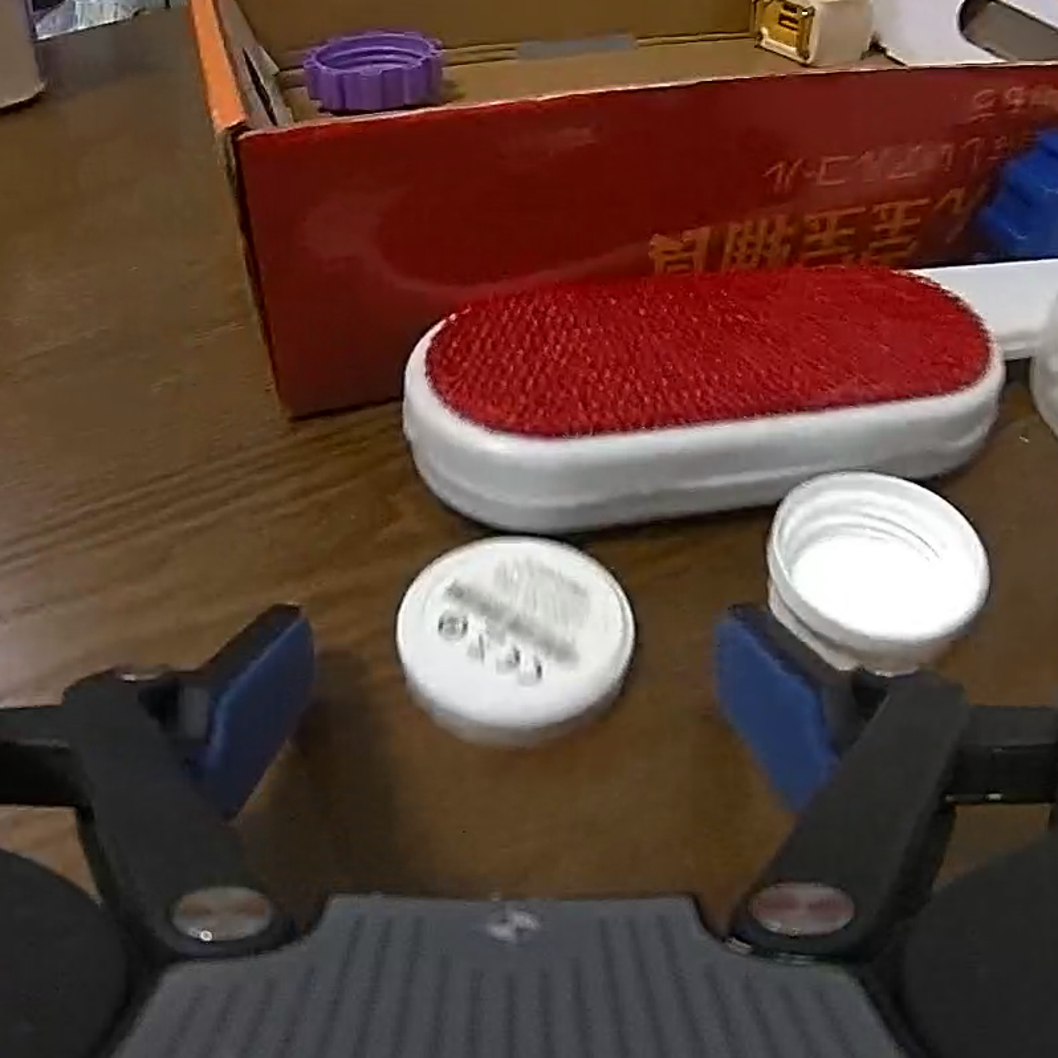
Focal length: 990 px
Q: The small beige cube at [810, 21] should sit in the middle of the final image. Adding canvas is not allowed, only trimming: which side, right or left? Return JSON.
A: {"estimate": "left"}
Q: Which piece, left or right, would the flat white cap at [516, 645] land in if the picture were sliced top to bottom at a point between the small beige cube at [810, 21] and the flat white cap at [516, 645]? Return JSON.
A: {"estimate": "left"}
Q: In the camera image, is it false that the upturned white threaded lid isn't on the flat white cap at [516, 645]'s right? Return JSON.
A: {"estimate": "yes"}
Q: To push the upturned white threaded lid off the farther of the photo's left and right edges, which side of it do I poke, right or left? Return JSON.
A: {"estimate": "right"}
